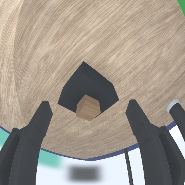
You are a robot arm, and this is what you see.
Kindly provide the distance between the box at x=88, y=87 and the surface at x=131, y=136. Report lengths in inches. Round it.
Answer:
21 in.
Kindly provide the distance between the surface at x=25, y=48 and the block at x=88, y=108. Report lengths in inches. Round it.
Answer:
9 in.
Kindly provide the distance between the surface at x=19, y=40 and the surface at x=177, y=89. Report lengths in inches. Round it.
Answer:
24 in.
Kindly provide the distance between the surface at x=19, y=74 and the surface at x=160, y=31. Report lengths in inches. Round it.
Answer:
17 in.
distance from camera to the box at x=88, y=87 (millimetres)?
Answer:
170 mm.
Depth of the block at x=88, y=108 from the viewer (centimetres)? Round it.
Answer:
16 cm.
